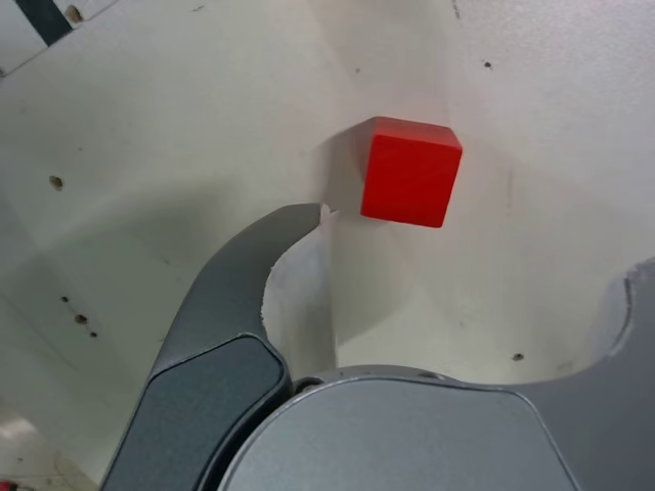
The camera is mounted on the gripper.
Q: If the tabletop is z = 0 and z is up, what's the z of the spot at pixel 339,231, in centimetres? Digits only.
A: 0.0
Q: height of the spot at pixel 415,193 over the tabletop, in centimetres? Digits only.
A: 3.9
